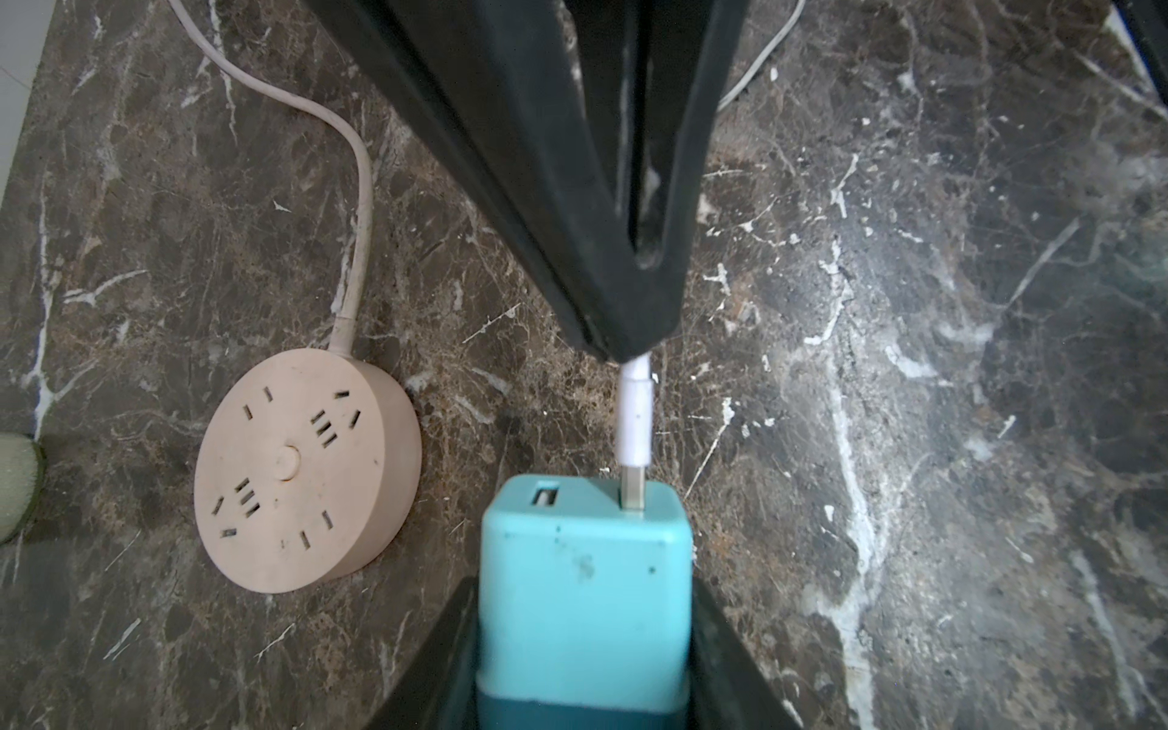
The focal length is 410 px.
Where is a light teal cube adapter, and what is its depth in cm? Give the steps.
Pixel: (586, 576)
Opposite edges: (479, 600), (691, 606)
Size in pixels = √((691 − 479)² + (606 − 600)²) = 212 px
Physical size ≈ 3.9 cm
Distance = focal length × physical size / size in pixels = 410 × 3.9 / 212 = 7.5 cm
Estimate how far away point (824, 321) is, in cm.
17.9
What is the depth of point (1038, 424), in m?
0.16
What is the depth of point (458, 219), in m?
0.23
